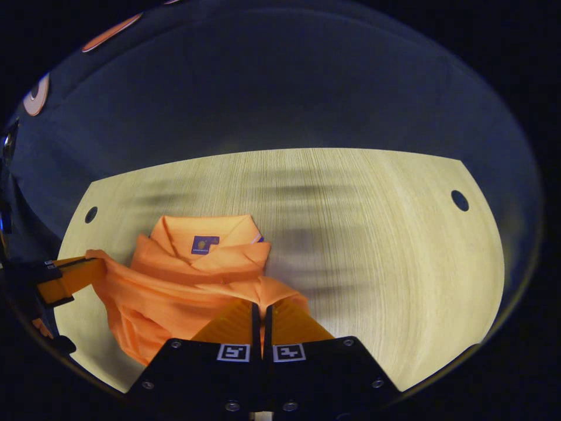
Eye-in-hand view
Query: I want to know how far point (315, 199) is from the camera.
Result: 274 mm.
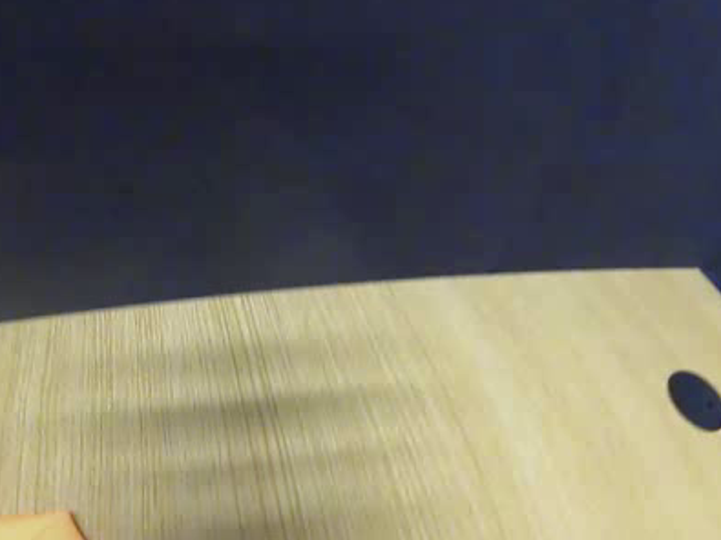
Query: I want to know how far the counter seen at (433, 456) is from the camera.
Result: 293 mm.
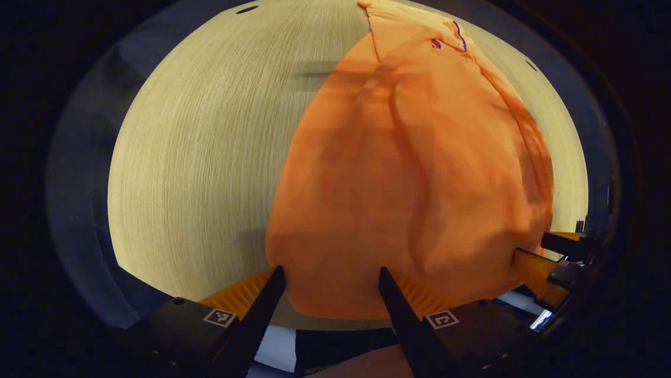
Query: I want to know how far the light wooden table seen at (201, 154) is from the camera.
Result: 148 mm.
